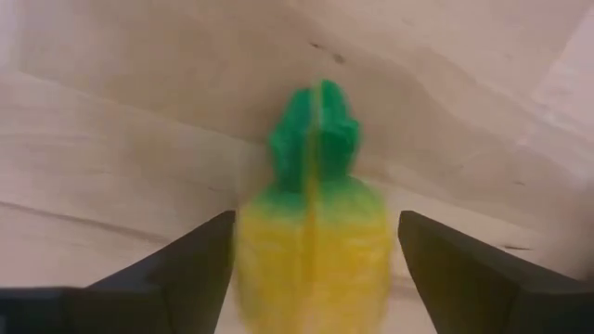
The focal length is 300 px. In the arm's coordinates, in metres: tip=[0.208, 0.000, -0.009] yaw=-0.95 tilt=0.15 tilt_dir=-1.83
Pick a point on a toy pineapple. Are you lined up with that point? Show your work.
Toy pineapple: at (314, 231)
Where the gripper would land: (323, 219)
Gap right in the image ~ -0.007 m
Gap up in the image ~ 0.012 m (measured parallel to the ground, though from here the point appears below the landing spot)
Image right, in the arm's axes = (cos(yaw), sin(yaw)) = (cos(-0.95), sin(-0.95)) = (0.582, -0.813)
Image up, in the arm's axes = (-sin(yaw), cos(yaw)) = (0.813, 0.582)
Move = gap right * image right + gap up * image up = -0.007 * (0.582, -0.813) + 0.012 * (0.813, 0.582) = (0.006, 0.013) m
New position = tip + move = (0.208, 0.000) + (0.006, 0.013) = (0.214, 0.013) m
Length of the move = sqrt(0.006**2 + 0.013**2) = 0.014 m
Lined up (within 0.02 m)? 0.014 < 0.02, so yes
